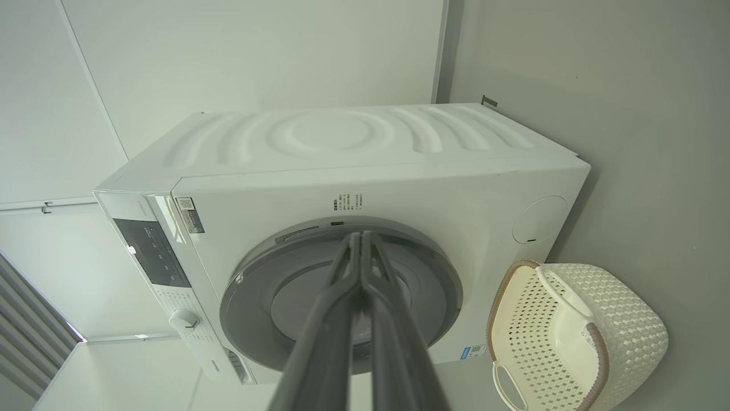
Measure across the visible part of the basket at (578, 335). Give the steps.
Real span ≈ 30.8 cm
Endpoints: (487, 335), (668, 335)
Span in the image = 668 − 487 = 181 px
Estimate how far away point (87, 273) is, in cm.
109.9
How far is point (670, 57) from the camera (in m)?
0.365
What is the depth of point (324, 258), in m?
0.443
